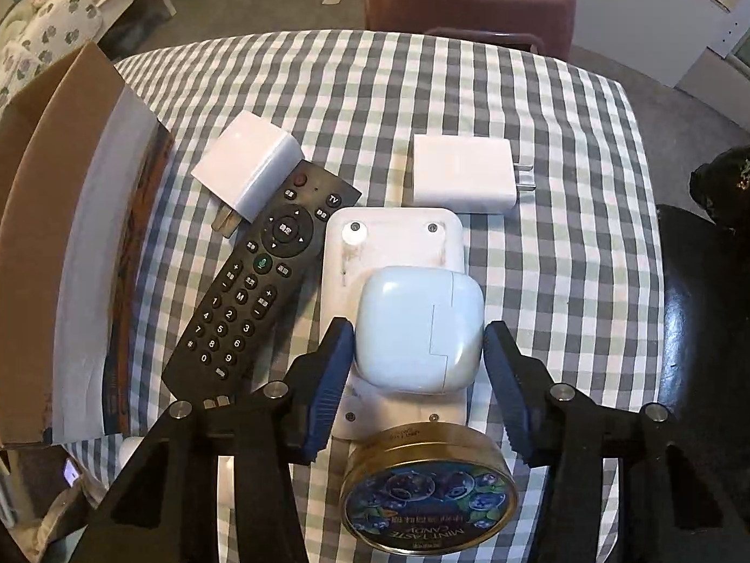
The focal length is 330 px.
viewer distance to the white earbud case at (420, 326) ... 12 cm
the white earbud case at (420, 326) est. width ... 5 cm
